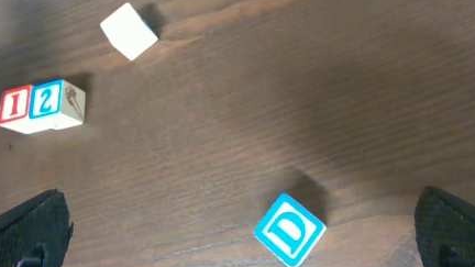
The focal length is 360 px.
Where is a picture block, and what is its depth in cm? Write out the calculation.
Pixel: (57, 103)
Edge pixels: (55, 129), (58, 79)
Apparent size = √((58 - 55)² + (129 - 79)²) = 50 px
Physical size ≈ 4.2 cm
Depth = focal length × physical size / apparent size = 360 × 4.2 / 50 = 30.2 cm
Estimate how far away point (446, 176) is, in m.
0.214
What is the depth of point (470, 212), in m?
0.077
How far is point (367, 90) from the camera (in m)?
0.247
